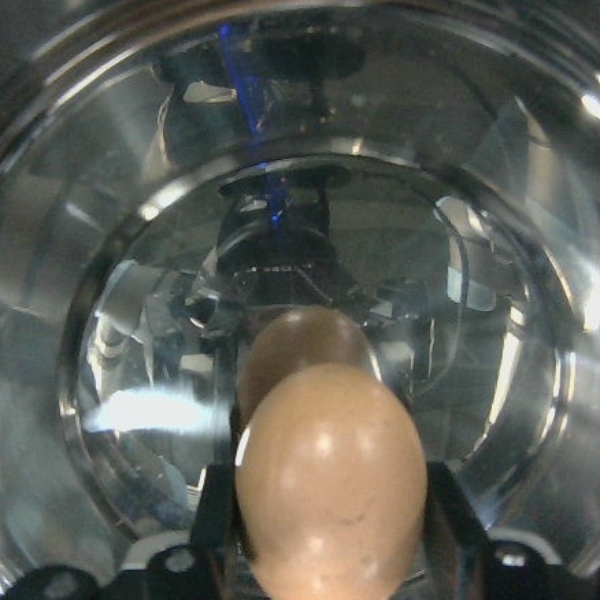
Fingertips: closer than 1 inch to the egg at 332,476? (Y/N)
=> N
